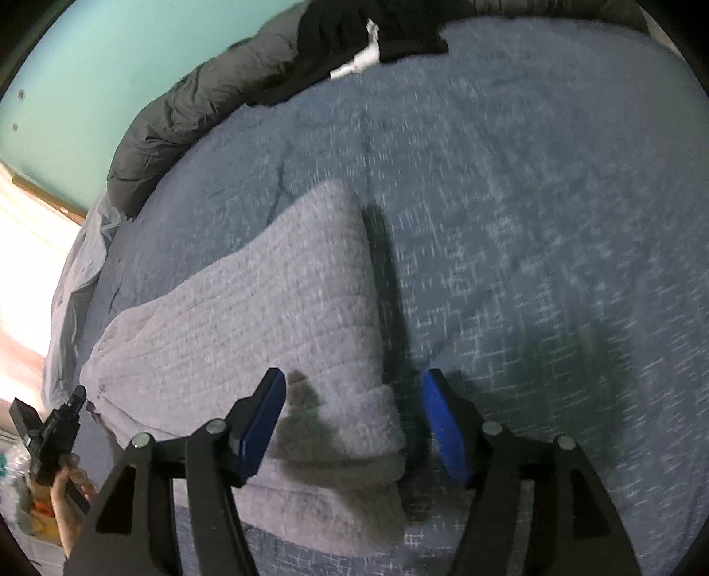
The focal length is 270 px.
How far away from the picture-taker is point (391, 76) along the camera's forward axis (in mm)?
284

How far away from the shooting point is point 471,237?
15.7cm

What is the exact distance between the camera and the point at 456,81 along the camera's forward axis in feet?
0.734

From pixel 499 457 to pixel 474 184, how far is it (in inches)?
6.92

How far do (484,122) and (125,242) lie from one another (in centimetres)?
97.4

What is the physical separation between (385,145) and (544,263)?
0.584 feet

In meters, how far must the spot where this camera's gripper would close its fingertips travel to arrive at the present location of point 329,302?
0.038

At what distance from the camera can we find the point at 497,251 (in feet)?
0.479

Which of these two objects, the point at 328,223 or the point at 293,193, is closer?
the point at 328,223

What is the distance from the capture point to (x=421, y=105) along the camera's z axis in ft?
0.756

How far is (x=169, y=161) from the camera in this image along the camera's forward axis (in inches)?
23.23

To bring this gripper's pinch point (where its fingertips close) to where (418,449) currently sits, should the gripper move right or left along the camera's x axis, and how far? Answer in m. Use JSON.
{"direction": "right", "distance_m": 0.034}

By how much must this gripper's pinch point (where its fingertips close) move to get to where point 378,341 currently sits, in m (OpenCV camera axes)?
(0.011, -0.018, 0.000)

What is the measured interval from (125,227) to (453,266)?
43.86 inches

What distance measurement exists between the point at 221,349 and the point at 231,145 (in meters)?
0.437

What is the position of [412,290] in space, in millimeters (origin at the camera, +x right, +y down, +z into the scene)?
(36, -7, 163)

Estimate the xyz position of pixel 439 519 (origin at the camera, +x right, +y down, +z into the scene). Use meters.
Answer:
(0.047, 0.118, 0.107)

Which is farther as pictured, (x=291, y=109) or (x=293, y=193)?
(x=291, y=109)

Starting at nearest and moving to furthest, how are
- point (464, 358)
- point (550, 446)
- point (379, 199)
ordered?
1. point (550, 446)
2. point (464, 358)
3. point (379, 199)

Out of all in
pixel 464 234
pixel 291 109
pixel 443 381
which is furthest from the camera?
pixel 291 109

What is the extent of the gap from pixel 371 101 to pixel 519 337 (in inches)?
12.47

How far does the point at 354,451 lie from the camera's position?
10.0 centimetres

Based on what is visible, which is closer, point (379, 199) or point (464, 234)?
point (464, 234)

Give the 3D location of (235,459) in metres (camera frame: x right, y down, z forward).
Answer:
(-0.035, 0.046, 0.065)

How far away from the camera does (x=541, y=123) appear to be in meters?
0.157

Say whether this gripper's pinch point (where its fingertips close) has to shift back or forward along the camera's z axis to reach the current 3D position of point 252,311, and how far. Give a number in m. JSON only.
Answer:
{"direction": "forward", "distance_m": 0.034}

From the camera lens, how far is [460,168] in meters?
0.179
